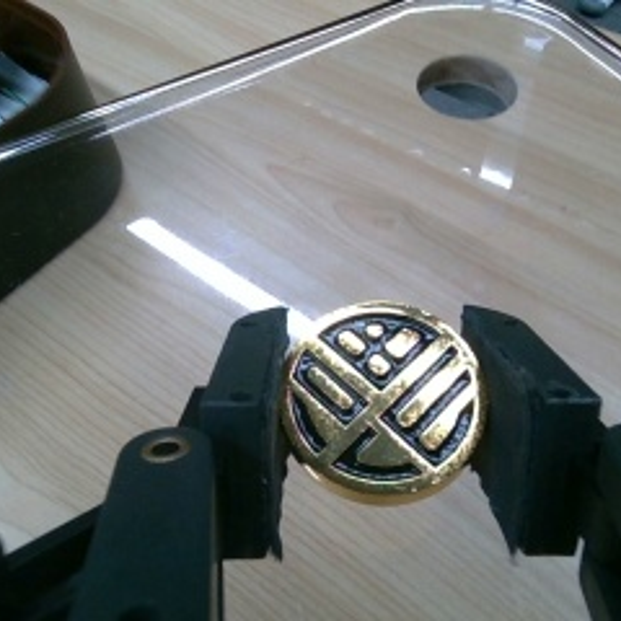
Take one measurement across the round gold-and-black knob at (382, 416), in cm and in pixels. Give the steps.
Real size ≈ 3.1 cm
Edges: (375, 492), (393, 307)
Apparent size = √((393 - 375)² + (492 - 307)²) = 186 px
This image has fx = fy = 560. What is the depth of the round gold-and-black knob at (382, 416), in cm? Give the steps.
Depth = focal length × real size / apparent size = 560 × 3.1 / 186 = 9.3 cm
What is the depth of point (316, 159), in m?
0.26
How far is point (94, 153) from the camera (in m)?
0.23
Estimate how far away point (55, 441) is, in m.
0.20
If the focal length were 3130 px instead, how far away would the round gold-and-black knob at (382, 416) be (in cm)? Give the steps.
Depth = focal length × real size / apparent size = 3130 × 3.1 / 186 = 52.2 cm
